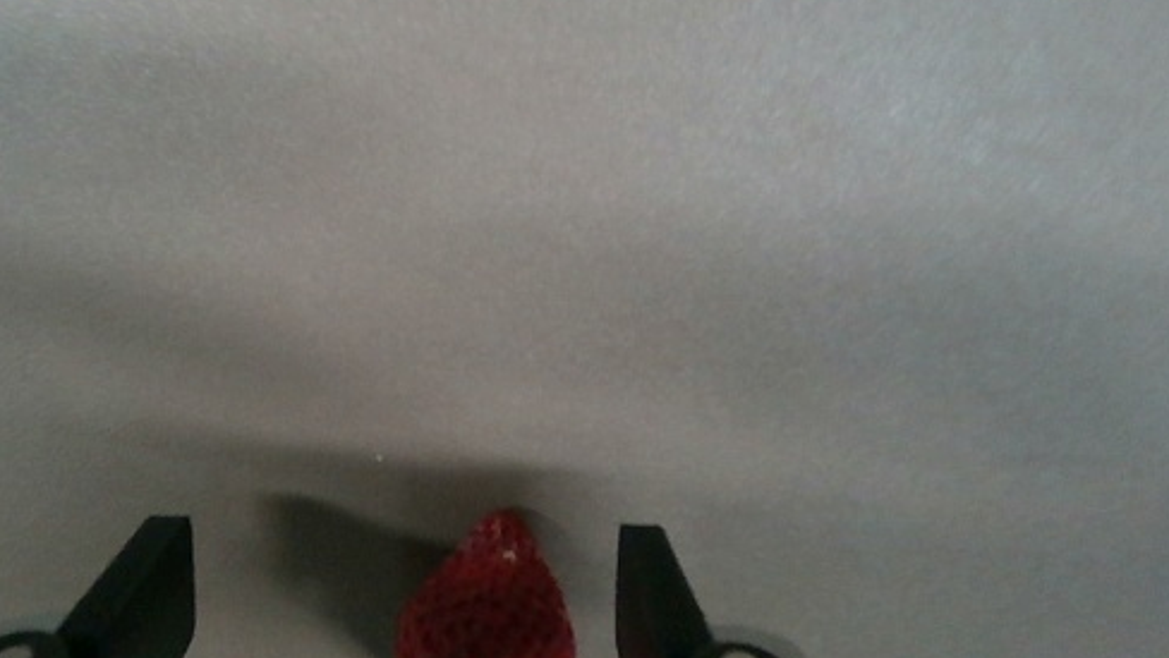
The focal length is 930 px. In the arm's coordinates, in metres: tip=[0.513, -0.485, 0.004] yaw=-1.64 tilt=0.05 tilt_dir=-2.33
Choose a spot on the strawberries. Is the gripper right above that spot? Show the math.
Strawberries: pixel (492, 635)
Going straight down, the gripper lands at: (404, 591)
Offset right in the image ~ 0.015 m
Offset up in the image ~ -0.003 m
Image right, in the arm's axes = (cos(yaw), sin(yaw)) = (cos(-1.64), sin(-1.64)) = (-0.069, -0.998)
Image up, in the arm's axes = (-sin(yaw), cos(yaw)) = (0.998, -0.069)
Move = offset right * image right + offset up * image up = 0.015 * (-0.069, -0.998) + (-0.003) * (0.998, -0.069) = (-0.004, -0.015) m
Target = tip + move = (0.513, -0.485) + (-0.004, -0.015) = (0.509, -0.500) m
Distance to move = sqrt((-0.004)**2 + (-0.015)**2) = 0.016 m
Lined up (within 0.02 m)? 0.016 < 0.02, so yes
